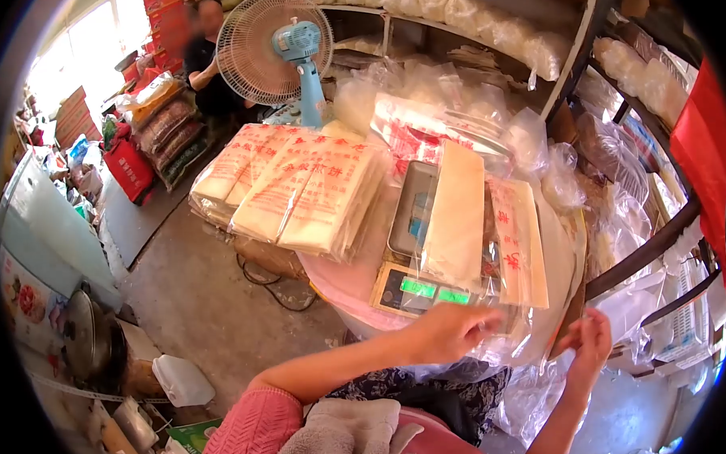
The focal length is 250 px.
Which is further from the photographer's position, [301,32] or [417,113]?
[417,113]

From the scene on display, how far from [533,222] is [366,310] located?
403 mm

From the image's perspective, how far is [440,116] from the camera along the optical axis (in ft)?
2.21

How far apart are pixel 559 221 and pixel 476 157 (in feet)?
1.29

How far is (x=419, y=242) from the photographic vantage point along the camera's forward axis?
16.69 inches

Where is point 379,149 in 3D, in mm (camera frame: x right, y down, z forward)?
(39, -189, 580)

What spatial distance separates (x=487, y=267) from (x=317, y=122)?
0.65 metres

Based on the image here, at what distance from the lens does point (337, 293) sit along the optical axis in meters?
0.49

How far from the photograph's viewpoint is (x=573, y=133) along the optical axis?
28.86 inches

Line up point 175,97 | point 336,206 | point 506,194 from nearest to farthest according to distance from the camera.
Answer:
point 336,206 < point 506,194 < point 175,97

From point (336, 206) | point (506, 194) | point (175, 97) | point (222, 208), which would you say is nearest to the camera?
point (336, 206)

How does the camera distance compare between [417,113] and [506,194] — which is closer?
[506,194]

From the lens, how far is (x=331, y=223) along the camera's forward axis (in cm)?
41.2

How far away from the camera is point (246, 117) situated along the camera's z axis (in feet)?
4.73

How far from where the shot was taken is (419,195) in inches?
19.40

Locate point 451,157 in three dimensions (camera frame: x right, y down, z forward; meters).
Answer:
(0.186, -0.147, 0.486)

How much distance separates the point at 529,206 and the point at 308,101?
68.7 cm

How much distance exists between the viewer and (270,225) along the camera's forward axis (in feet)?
1.40

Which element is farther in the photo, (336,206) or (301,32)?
(301,32)

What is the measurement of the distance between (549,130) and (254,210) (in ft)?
4.64

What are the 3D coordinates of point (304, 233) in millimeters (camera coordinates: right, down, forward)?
(-100, 11, 414)

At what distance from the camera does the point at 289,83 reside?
703 mm

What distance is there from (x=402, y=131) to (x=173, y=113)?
4.575ft
